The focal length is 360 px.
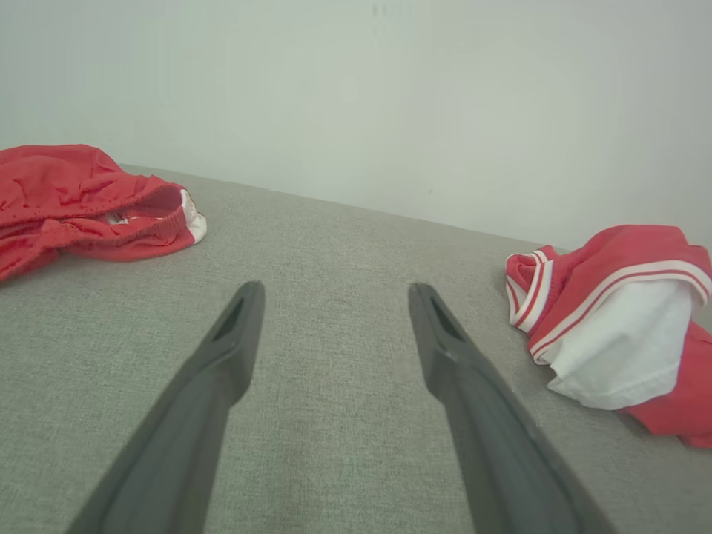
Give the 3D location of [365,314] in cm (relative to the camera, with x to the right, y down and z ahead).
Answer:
(0.7, 3.7, 28.8)

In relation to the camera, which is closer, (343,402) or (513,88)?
(343,402)

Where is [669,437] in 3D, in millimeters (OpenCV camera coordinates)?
(235, 128, 274)

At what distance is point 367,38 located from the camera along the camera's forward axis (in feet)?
1.846

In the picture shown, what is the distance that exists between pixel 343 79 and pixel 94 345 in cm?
53.6

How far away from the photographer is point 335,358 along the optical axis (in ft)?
0.799

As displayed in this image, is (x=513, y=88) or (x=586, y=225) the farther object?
(x=586, y=225)

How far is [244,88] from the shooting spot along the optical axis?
0.574 metres

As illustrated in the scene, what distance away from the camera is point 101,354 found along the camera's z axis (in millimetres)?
202

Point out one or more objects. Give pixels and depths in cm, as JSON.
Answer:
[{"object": "garment", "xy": [619, 326], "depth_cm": 24.1}]

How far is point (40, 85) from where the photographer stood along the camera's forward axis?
52.9cm

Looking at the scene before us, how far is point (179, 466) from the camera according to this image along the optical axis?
2.24 inches

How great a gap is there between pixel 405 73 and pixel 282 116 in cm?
20.9

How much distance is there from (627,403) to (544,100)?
555 mm

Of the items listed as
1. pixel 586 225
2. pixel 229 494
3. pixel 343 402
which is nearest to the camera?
pixel 229 494

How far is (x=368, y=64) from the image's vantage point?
1.904ft

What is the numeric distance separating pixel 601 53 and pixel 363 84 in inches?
15.31

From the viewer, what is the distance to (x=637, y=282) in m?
0.254
